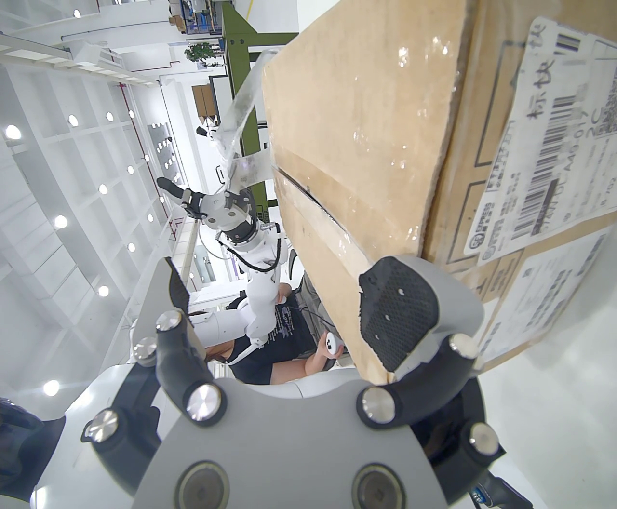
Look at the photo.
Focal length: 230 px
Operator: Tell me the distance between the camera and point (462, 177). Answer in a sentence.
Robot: Its depth is about 2.7 inches.
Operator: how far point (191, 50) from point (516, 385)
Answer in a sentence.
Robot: It's about 300.8 inches.
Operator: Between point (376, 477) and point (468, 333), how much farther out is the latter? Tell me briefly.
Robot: Around 1.1 inches deeper.
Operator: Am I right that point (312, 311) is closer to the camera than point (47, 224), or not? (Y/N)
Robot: Y.
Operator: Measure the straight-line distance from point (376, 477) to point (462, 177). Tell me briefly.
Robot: Around 3.2 inches, point to point.
